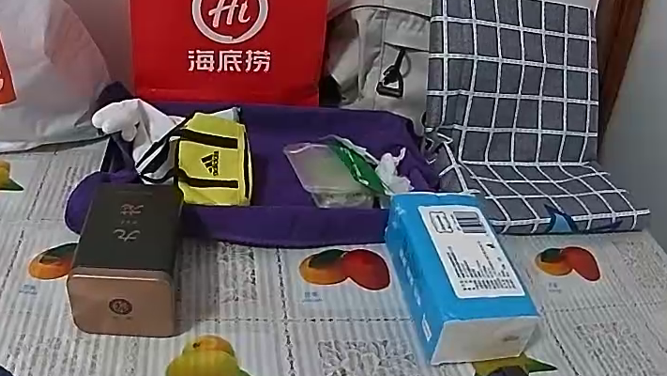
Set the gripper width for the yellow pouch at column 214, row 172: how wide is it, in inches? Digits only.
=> 3.0
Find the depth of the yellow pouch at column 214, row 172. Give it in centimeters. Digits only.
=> 56.9
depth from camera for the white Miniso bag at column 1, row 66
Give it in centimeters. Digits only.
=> 55.1
